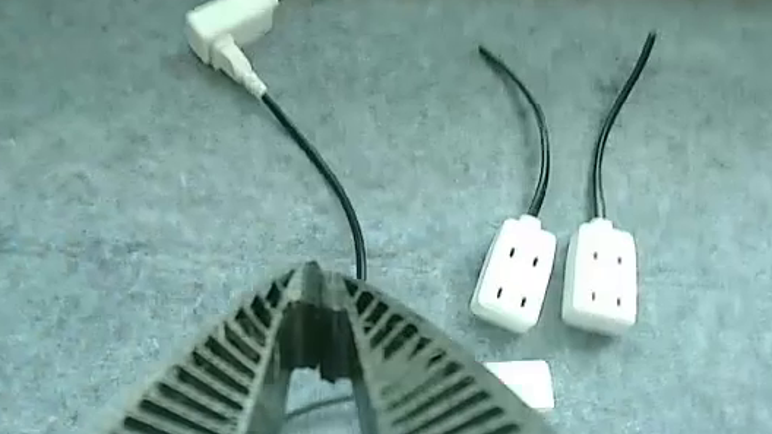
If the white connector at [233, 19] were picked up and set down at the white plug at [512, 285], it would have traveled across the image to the right.
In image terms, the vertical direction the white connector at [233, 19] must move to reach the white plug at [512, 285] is down.
